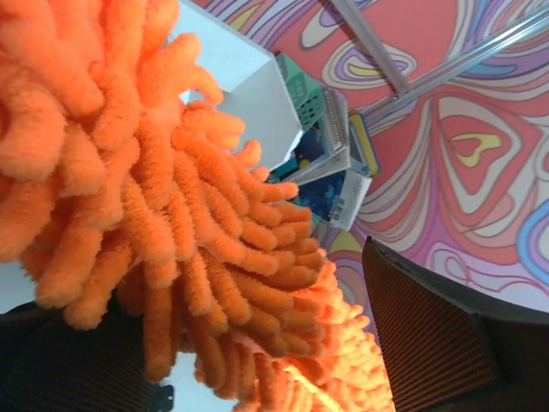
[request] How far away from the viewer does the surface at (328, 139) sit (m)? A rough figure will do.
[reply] 0.81 m
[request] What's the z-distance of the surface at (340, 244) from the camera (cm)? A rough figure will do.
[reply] 97 cm
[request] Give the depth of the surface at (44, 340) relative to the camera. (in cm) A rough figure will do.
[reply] 6 cm
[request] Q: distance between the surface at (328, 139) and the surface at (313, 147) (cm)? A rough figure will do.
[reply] 5 cm
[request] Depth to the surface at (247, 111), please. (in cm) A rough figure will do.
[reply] 47 cm
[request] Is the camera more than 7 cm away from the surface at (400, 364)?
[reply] yes
